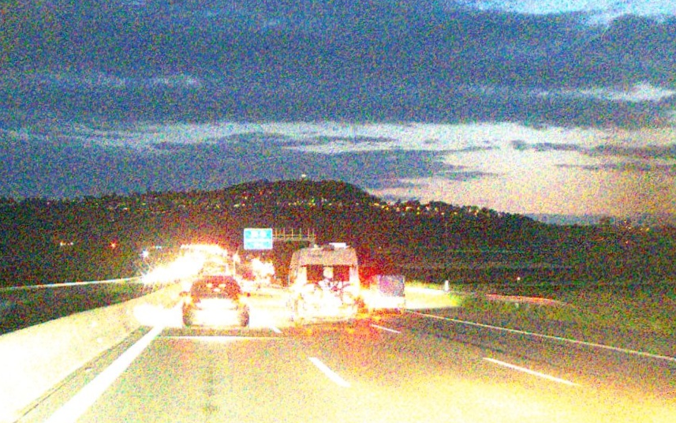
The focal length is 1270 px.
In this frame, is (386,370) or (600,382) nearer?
(600,382)

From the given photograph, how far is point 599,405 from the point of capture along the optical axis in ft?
51.9

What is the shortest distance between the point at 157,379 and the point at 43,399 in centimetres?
337

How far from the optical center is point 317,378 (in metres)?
19.5

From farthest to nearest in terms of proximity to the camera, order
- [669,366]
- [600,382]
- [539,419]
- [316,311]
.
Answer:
[316,311] > [669,366] > [600,382] > [539,419]

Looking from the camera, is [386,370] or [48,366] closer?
[48,366]

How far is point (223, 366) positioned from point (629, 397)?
746 centimetres

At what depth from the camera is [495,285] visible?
66399mm

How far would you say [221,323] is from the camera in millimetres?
31734

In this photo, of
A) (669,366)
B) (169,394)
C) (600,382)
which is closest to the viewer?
(169,394)

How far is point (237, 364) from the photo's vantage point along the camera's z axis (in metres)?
22.4

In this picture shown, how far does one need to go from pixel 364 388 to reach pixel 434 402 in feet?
6.52

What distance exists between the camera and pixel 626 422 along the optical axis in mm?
14095

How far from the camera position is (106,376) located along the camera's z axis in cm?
1909

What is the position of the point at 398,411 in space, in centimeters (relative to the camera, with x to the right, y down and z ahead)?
(70, 221, 1476)

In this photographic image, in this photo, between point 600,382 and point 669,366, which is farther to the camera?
point 669,366

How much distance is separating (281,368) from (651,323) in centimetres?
2161

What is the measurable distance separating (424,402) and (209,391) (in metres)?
3.01

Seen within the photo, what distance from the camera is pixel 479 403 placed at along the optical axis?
15909 millimetres

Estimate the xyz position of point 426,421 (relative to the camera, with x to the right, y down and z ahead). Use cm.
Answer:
(95, 218, 1382)

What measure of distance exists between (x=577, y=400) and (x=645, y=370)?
20.4ft

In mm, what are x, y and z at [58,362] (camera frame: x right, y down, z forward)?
(-4121, 2125, 18518)

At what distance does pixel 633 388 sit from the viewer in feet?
60.8
